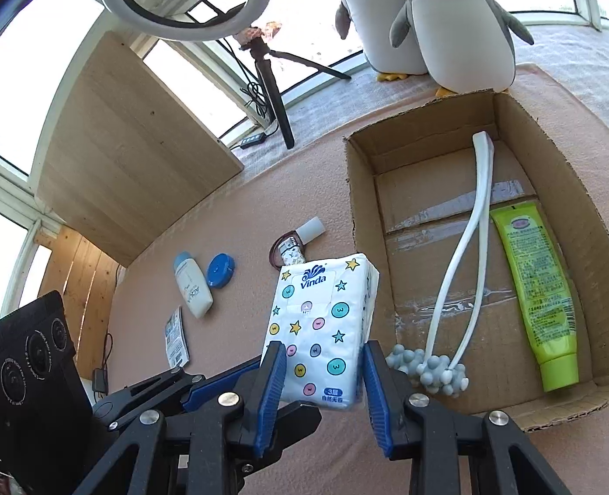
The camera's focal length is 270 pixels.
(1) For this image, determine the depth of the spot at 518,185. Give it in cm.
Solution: roughly 18.1 cm
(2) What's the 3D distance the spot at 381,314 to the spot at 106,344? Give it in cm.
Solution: roughly 81.6 cm
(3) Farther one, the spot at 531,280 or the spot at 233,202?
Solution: the spot at 233,202
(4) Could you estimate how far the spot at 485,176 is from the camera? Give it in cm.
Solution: roughly 18.0 cm
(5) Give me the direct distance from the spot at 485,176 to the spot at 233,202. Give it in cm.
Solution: roughly 37.8 cm
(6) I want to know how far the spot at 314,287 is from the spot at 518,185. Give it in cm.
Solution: roughly 20.7 cm
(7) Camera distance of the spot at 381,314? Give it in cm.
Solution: roughly 18.1 cm
